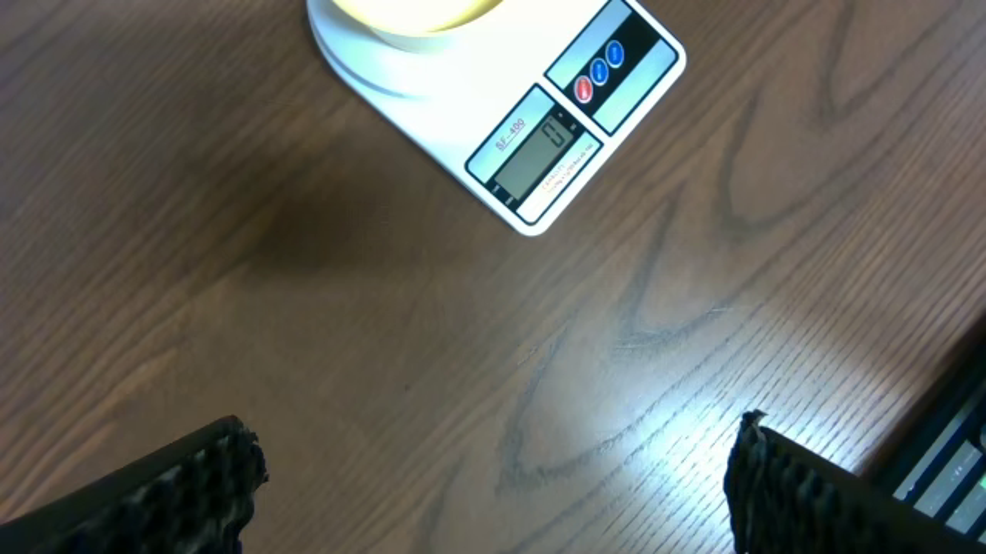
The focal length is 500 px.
Input: My fingers need to get to the scale at 526,97. Left or right, up or down, forward or back, by how much each?
1) 0.017 metres to the right, then 0.037 metres up, then 0.242 metres forward
2) 0.017 metres to the right, then 0.037 metres down, then 0.242 metres forward
Output: 1
